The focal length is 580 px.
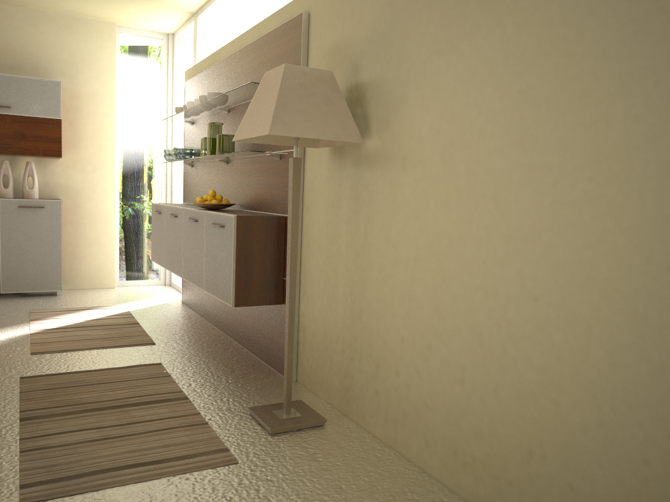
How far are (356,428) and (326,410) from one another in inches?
11.0

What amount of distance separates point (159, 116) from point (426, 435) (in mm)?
5598

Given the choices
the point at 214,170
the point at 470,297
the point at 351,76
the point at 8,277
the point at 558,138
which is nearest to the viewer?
the point at 558,138

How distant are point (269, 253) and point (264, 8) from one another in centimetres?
199

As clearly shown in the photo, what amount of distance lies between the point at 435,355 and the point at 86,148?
5.37m

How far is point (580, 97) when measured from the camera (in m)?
1.80

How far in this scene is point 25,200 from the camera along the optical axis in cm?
592

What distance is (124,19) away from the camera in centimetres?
631

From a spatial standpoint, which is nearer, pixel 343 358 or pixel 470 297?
pixel 470 297

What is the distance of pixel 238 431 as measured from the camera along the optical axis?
113 inches

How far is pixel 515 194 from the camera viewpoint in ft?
6.69

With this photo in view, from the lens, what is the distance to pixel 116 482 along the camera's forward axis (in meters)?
2.32

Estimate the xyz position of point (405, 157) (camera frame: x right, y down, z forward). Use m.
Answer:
(0.32, -0.42, 2.62)

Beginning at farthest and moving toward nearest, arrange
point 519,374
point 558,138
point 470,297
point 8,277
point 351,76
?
point 8,277
point 351,76
point 470,297
point 519,374
point 558,138

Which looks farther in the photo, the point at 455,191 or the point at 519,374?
the point at 455,191

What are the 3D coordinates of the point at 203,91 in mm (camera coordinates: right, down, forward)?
(-1191, -1446, 5267)

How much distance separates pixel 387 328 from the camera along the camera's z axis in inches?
109

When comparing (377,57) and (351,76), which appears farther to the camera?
(351,76)

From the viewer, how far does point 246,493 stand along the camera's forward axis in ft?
7.50

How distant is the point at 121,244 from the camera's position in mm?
6851

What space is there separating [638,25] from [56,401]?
3.17 meters

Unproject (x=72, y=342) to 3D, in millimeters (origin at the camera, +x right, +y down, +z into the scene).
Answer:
(-1964, 689, 4348)

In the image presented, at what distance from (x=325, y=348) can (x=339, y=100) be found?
1390 millimetres
